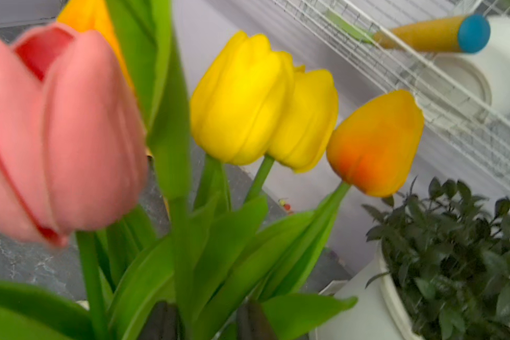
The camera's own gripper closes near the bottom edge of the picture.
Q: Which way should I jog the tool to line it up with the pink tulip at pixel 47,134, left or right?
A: left
